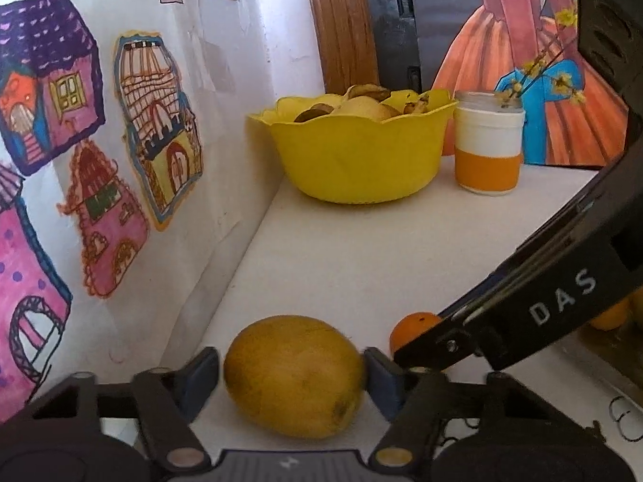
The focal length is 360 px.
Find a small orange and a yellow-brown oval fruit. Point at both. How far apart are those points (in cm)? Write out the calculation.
Small orange: pixel (415, 319), depth ~ 16.7 cm
Yellow-brown oval fruit: pixel (293, 374), depth ~ 12.7 cm
Difference across the image ~ 6.2 cm
Depth difference = 16.7 - 12.7 = 4.0 cm
Total distance = sqrt(difference across the image**2 + depth difference**2) = sqrt(6.2**2 + 4.0**2) = 7.4 cm
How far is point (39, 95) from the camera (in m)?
0.087
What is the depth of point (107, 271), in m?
0.125
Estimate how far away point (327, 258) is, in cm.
27.4
